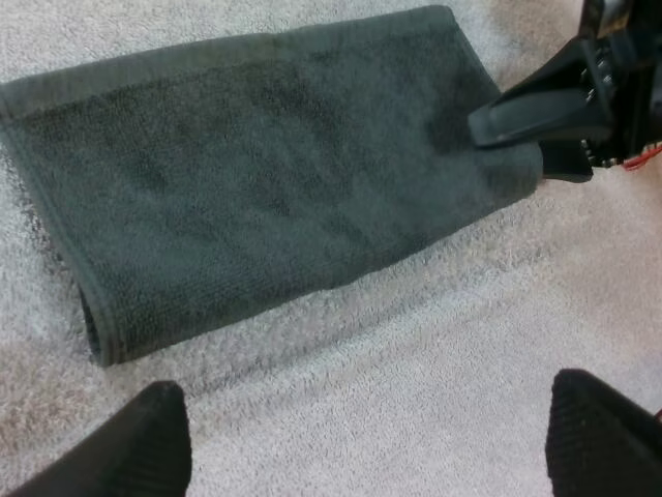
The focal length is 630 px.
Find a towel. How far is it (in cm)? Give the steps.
Location: (260, 176)
Opposite edges: (232, 38), (321, 289)
Apparent span = √((321 - 232)² + (289 - 38)²) = 266 px
Real span ≈ 13.8 cm
Distance = focal length × real span / apparent span = 630 × 13.8 / 266 = 32.7 cm
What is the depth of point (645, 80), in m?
0.318
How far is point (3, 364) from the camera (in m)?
0.253
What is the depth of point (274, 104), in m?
0.326
